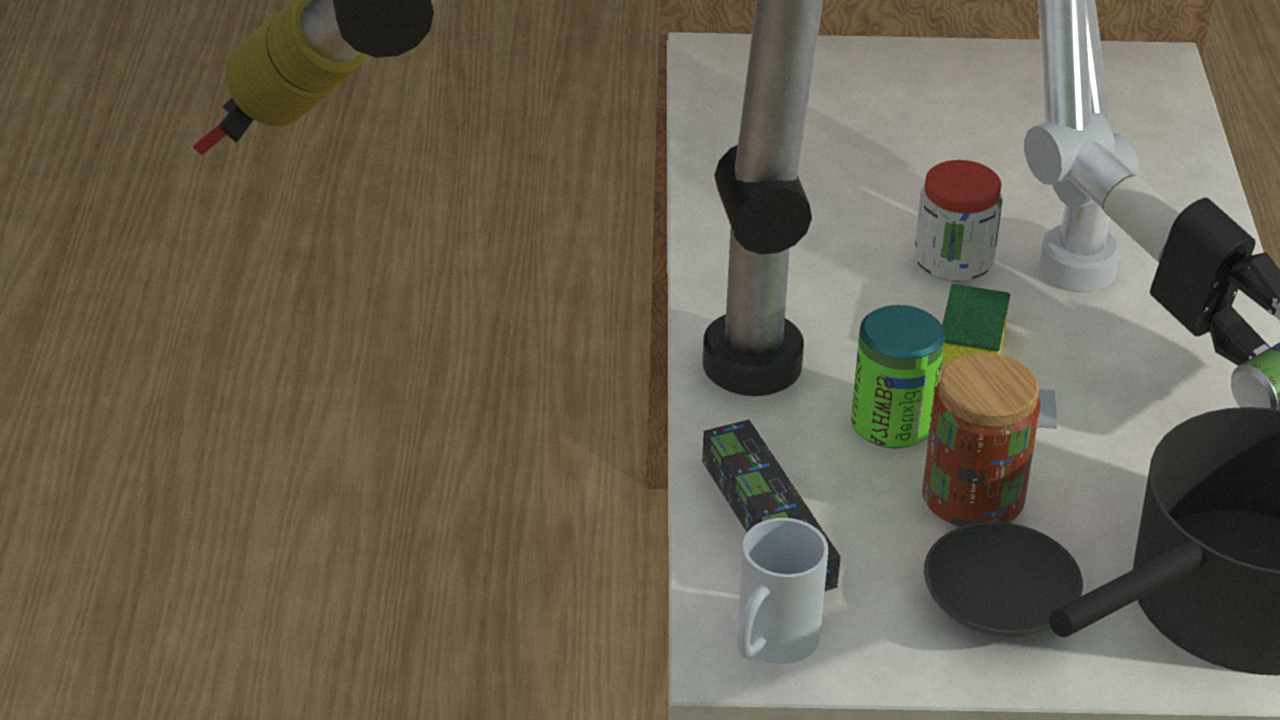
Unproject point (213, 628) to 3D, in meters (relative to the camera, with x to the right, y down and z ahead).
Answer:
(-0.513, 0.323, 2.885)

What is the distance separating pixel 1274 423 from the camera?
6.568ft

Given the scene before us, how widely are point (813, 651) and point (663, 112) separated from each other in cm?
95.7

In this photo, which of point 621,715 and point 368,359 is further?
point 368,359

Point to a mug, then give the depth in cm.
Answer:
(781, 591), 186.8 cm

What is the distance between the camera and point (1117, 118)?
8.342ft

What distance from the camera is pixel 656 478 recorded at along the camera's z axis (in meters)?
3.08

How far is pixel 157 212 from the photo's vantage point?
3.54 metres

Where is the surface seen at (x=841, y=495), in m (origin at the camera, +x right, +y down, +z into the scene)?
(0.174, 0.117, 2.075)

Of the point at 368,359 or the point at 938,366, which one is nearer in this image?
the point at 938,366

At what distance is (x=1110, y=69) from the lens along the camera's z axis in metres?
2.62

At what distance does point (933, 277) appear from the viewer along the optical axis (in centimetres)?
232.0

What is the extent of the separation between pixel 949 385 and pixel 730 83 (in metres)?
0.69

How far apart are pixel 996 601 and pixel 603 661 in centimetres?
95.8

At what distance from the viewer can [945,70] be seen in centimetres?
261.0

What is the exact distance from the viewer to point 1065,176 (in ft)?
7.23

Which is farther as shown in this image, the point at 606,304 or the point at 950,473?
the point at 606,304

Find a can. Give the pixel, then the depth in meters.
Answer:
[896,375], 2.067 meters

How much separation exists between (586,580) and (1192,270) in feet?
3.52
